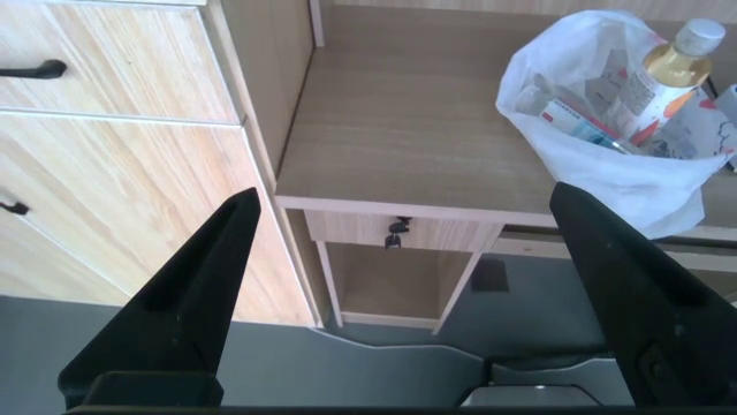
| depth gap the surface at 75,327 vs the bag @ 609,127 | 60.1 cm |
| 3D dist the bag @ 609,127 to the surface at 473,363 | 76.0 cm |
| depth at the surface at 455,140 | 55.8 cm |
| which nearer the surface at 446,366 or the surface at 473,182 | the surface at 473,182 |
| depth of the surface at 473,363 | 107.5 cm |
